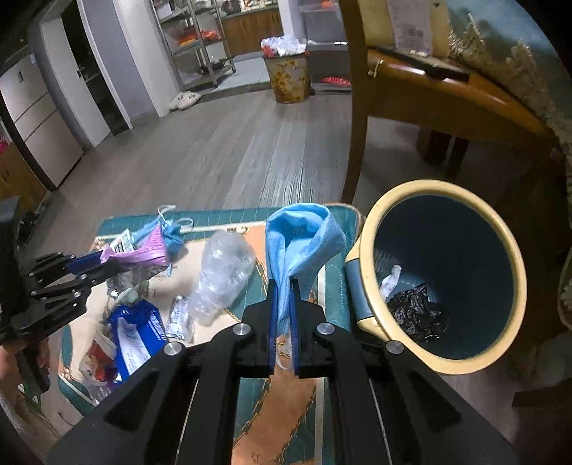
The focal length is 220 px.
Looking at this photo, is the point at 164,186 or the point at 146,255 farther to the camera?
the point at 164,186

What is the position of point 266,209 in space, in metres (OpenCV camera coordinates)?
(-0.025, -0.037, 0.317)

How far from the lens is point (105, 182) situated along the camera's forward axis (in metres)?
0.995

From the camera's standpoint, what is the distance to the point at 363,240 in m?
0.230

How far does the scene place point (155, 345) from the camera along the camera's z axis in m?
0.205

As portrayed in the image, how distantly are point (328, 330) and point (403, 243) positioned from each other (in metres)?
0.347

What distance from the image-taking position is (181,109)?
4.524 feet

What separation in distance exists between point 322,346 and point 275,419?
173 millimetres

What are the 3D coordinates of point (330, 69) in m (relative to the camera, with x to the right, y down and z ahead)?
(0.282, -0.988, 1.022)

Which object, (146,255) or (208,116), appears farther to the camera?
(208,116)

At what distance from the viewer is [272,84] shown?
1.005m

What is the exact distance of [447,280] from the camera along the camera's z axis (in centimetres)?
33.7

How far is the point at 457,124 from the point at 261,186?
1.917 ft

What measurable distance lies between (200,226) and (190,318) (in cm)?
14.2

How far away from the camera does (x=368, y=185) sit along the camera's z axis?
24.81 inches

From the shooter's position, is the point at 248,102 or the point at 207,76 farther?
the point at 207,76

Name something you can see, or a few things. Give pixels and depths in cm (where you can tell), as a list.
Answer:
- wrapper [142,246]: 18.3 cm
- yellow-rimmed bin [371,228]: 23.7 cm
- clear plastic bag [222,272]
- light blue face mask [304,235]: 13.2 cm

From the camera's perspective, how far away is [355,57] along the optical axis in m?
0.200
